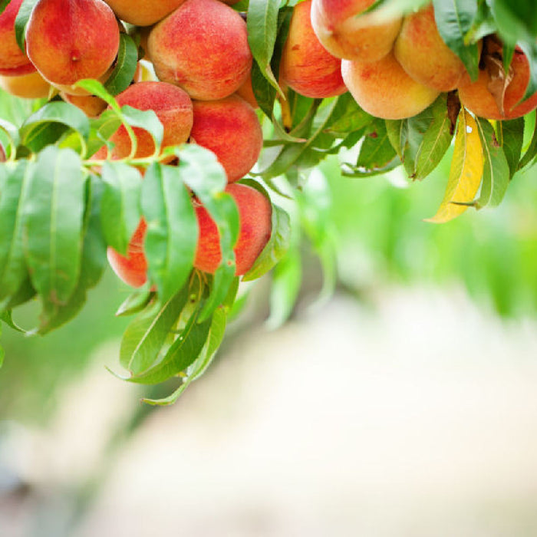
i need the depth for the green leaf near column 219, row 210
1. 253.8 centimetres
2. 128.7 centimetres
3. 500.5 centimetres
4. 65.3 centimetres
4

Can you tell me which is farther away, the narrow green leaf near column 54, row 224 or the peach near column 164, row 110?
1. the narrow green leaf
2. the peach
2

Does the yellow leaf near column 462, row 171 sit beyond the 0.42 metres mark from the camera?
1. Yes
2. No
1

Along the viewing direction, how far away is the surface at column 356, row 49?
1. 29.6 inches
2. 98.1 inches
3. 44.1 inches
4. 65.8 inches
1

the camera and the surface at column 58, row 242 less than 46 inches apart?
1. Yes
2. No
1

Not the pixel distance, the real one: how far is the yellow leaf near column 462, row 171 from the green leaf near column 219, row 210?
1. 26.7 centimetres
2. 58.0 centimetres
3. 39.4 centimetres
1

